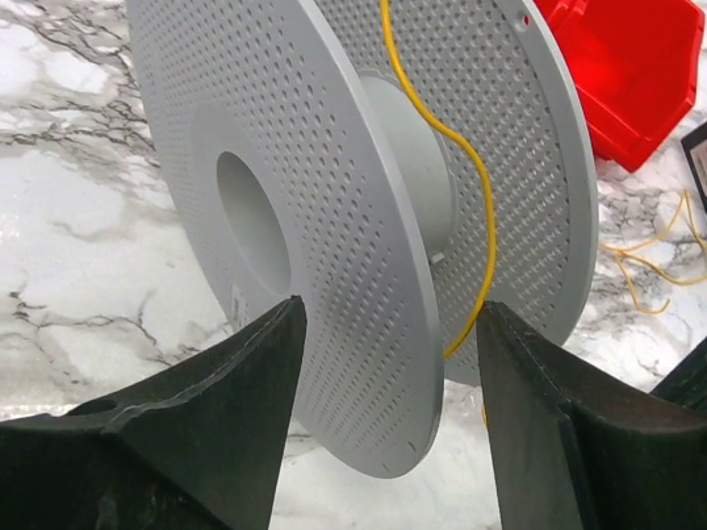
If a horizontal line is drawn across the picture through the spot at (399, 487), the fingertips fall above it.
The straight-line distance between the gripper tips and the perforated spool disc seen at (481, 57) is 79 mm.
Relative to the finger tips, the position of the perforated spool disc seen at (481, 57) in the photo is higher.
